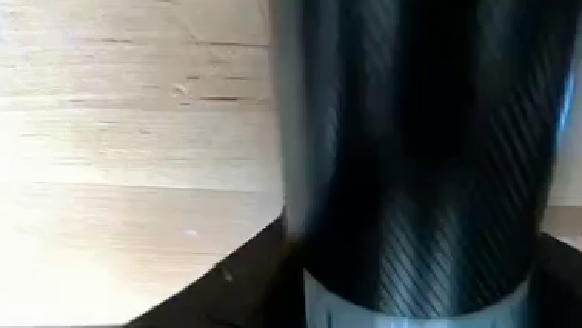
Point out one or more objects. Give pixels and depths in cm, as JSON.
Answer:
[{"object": "dark carbon-fibre tube", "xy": [434, 93], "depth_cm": 5.3}]

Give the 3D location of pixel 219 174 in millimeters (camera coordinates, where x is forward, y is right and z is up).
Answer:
(110, -15, -2)

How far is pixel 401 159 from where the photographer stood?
57 millimetres

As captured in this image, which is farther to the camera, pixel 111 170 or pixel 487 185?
pixel 111 170

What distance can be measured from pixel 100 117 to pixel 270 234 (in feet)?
0.14

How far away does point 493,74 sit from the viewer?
5.2 cm

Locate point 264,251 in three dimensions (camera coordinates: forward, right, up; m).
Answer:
(0.080, -0.004, -0.014)

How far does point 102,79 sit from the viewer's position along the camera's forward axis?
0.327 feet

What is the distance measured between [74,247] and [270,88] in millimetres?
64

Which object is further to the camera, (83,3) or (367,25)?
(83,3)

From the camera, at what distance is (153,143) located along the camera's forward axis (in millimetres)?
107

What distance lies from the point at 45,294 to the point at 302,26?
0.11 meters

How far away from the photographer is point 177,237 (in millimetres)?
122

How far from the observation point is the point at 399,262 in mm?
62

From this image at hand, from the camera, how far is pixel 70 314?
13.9 centimetres

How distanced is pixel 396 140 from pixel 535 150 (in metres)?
0.02

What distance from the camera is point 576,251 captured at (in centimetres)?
7.4

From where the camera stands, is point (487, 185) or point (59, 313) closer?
point (487, 185)
